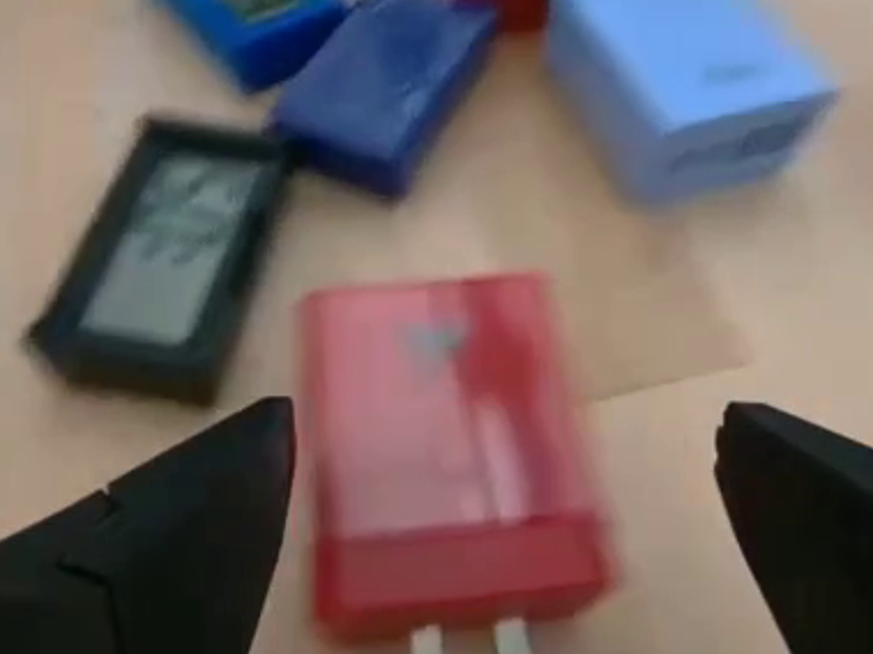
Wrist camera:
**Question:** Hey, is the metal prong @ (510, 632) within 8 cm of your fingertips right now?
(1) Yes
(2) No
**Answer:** 1

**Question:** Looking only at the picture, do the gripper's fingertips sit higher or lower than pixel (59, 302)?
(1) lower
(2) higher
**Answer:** 1

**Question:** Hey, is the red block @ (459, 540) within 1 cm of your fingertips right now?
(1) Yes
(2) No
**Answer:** 2

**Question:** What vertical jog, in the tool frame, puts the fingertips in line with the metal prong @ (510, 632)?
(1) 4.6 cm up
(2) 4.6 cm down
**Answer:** 2

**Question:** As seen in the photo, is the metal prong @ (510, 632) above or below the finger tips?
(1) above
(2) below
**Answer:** 2

